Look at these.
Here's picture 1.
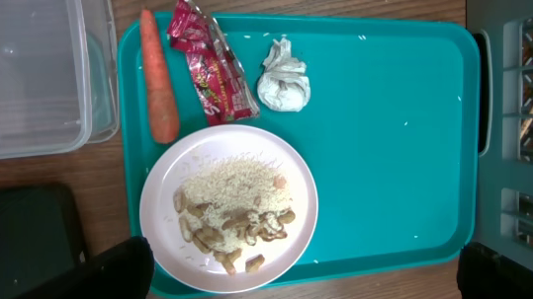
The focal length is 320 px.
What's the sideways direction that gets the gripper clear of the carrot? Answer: Right.
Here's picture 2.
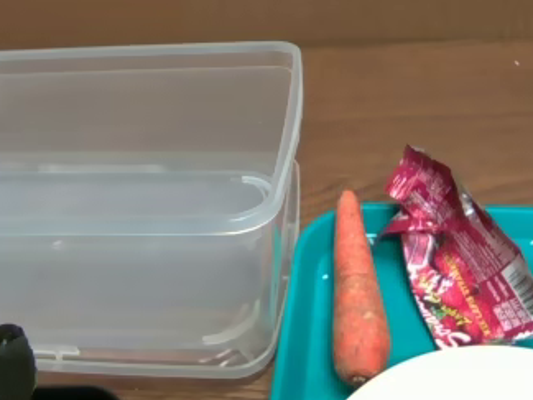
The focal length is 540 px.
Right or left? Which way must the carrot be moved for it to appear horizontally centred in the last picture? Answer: Left.
